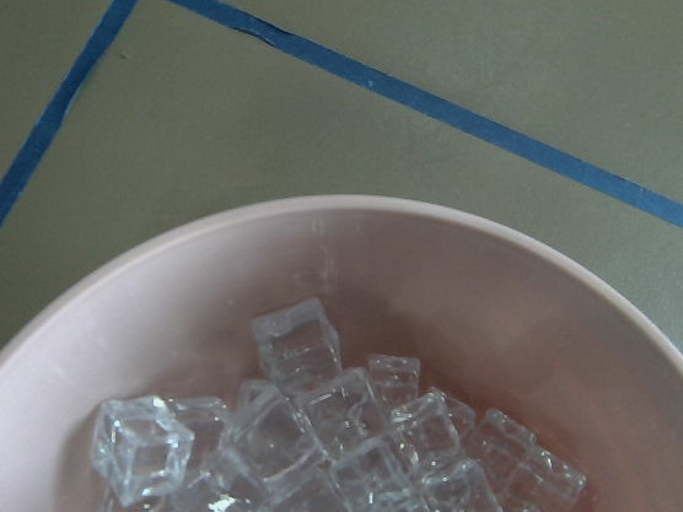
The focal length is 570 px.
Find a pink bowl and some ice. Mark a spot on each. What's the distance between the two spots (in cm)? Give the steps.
Pink bowl: at (512, 328), depth ≈ 16.7 cm
Ice: at (141, 451), depth ≈ 17.1 cm
Difference across the image ≈ 11.7 cm
Depth difference = 17.1 − 16.7 = 0.4 cm
Total distance = √(difference across the image² + depth difference²) = √(11.7² + 0.4²) = 11.7 cm
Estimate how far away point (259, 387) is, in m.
0.187
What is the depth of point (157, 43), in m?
0.248
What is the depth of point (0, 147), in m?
0.235
